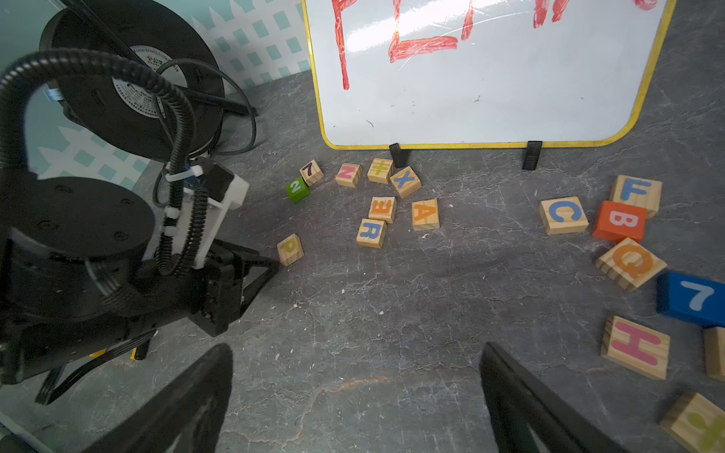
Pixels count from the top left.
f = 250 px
Input: How far off is the spot at pixel x=79, y=234 from the spot at pixel x=497, y=304? Answer in m.
Output: around 0.308 metres
Input: How far off is the spot at pixel x=377, y=157 from the spot at pixel x=632, y=80? Answer in m.
Output: around 0.268 metres
Input: How far off is the spot at pixel x=278, y=111 from the spot at pixel x=155, y=154? Answer in m.
Output: around 0.242 metres
Input: Of the spot at pixel x=526, y=35 and the spot at pixel x=155, y=154, is the latter farther from the camera?
Output: yes
Input: For my depth test, please say which of the spot at pixel x=79, y=234 and the spot at pixel x=278, y=111 is the farther object.
Output: the spot at pixel x=278, y=111
